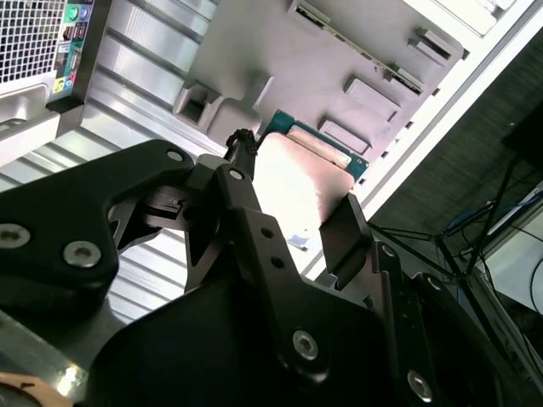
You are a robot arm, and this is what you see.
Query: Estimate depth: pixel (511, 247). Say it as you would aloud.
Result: one hundred twenty-five centimetres
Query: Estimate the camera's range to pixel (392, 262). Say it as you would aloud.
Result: eleven centimetres
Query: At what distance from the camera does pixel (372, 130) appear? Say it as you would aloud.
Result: thirty-five centimetres
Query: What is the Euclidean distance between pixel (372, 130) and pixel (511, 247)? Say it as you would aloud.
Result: one hundred twenty-two centimetres
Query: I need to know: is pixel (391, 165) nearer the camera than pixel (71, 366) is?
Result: no
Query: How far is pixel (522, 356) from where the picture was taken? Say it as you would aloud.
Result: one hundred centimetres
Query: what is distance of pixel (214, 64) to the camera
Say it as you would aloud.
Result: thirty-three centimetres
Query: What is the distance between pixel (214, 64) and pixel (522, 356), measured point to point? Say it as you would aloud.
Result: one hundred twenty centimetres
